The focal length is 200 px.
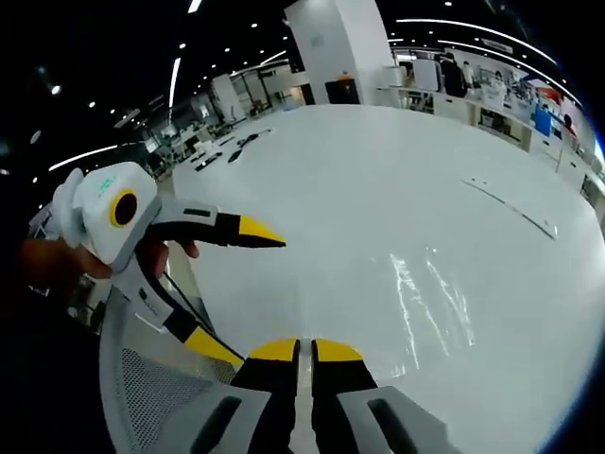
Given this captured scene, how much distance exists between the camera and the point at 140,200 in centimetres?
11.2

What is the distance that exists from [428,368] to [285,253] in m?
0.277

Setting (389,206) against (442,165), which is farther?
(442,165)

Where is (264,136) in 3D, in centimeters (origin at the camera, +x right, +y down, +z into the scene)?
(-20.2, -56.7, 92.9)

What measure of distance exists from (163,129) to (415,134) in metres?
6.613

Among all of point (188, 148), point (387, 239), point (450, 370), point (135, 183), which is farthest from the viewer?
point (188, 148)

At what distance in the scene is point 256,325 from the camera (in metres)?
0.259

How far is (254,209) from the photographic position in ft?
1.501

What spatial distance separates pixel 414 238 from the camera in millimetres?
286

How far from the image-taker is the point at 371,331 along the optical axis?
0.216 meters

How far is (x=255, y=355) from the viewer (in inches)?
3.25

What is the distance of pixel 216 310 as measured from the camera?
0.957 ft

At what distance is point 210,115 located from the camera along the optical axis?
4641 millimetres

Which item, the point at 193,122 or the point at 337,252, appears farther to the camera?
the point at 193,122

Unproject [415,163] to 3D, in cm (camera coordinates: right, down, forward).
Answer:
(29.2, -21.1, 42.8)

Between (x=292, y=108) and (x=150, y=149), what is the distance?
17.767 ft

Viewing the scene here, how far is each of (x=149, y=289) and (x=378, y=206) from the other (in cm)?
37.0

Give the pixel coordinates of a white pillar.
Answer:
[346, 47]
